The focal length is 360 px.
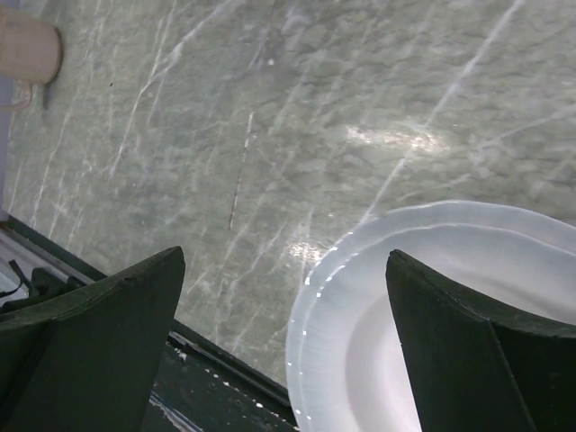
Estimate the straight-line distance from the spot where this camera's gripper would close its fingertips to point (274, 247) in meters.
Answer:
0.14

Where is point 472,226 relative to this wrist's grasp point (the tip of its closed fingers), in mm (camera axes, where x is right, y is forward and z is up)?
(92, 22, 13)

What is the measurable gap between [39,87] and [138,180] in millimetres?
278

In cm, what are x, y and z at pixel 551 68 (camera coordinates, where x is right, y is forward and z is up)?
(14.0, 19.2, 8.0)

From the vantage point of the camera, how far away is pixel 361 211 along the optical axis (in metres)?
0.25

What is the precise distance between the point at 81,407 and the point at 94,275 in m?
0.41

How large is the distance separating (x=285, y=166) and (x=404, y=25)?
0.423 feet

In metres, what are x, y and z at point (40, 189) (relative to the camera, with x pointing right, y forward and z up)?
(-0.376, 0.514, 0.037)

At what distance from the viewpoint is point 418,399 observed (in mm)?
110

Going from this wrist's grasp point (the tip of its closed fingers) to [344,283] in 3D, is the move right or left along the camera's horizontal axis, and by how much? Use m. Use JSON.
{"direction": "right", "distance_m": 0.034}

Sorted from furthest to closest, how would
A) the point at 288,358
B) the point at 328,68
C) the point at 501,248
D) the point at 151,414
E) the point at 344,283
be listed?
the point at 151,414
the point at 328,68
the point at 288,358
the point at 344,283
the point at 501,248

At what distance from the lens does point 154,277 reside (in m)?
0.12

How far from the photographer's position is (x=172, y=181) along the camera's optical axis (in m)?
0.36

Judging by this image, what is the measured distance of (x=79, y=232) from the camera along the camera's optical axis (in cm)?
45.6

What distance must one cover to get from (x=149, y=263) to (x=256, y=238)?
179 millimetres

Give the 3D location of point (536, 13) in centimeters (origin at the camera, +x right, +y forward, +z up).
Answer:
(13.5, 19.5, 11.2)

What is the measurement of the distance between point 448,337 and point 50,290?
0.55 meters

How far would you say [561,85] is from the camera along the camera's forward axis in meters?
0.19

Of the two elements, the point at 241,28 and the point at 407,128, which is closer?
the point at 407,128

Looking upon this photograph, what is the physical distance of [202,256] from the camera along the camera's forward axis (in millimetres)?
335

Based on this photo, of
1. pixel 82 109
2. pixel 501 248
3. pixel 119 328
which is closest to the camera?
pixel 119 328

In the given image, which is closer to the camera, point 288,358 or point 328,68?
point 288,358

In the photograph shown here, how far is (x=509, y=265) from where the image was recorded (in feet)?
0.55

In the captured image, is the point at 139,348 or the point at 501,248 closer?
the point at 139,348

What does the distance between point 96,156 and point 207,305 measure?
0.806 feet

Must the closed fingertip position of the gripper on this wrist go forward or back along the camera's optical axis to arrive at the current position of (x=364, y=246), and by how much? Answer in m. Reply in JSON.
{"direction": "forward", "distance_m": 0.053}

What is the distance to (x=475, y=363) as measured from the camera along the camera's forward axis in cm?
7.5
